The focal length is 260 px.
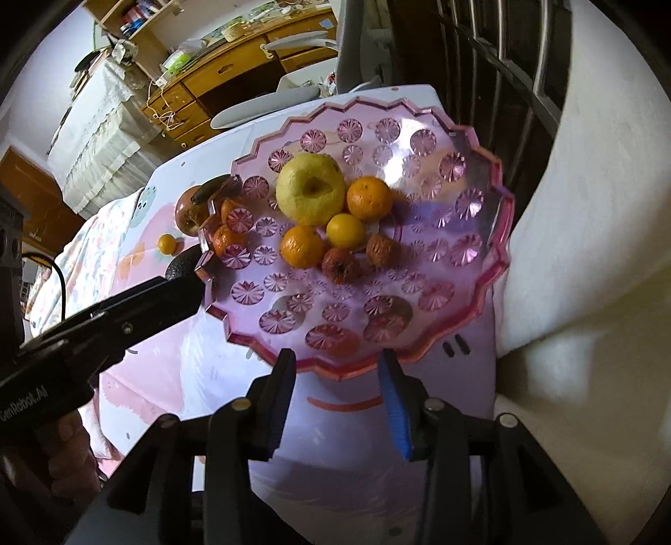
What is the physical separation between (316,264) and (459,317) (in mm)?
135

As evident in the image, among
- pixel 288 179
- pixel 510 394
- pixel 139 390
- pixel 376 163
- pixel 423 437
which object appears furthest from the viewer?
pixel 139 390

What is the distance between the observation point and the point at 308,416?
8.32 inches

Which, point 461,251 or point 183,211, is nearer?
point 461,251

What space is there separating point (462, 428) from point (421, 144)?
0.242m

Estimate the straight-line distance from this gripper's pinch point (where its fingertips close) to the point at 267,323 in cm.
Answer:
8.3

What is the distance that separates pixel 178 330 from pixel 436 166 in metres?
0.359

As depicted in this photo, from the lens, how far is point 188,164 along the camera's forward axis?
42.3cm

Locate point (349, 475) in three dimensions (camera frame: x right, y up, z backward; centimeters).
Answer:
(1.1, -16.6, -18.4)

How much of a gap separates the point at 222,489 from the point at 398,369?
3.23 inches

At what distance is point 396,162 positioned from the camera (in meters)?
0.238

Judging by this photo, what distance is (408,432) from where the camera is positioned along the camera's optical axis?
6.9 cm

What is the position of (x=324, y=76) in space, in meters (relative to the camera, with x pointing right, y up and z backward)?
(-0.042, 0.723, -0.652)

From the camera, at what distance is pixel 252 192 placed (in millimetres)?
255

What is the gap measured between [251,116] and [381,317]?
445mm

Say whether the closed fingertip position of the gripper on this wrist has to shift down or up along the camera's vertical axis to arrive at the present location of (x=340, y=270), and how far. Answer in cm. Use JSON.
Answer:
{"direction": "up", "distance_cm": 5.2}

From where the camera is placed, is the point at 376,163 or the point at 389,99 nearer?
the point at 376,163

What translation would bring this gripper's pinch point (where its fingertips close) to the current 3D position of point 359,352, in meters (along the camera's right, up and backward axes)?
(0.013, -0.003, -0.026)

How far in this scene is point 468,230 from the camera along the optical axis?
0.177m

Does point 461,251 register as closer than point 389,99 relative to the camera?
Yes

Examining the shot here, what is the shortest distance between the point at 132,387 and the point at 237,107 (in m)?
0.549

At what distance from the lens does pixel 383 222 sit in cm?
24.2

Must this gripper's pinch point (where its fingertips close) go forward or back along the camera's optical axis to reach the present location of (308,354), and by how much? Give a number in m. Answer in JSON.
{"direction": "forward", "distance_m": 0.031}

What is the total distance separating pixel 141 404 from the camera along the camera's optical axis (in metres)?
0.281

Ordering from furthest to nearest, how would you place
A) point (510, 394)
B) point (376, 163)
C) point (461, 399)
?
point (376, 163), point (461, 399), point (510, 394)

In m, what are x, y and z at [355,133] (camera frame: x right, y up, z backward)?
(0.021, 0.171, -0.243)

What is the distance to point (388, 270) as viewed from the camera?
0.727 ft
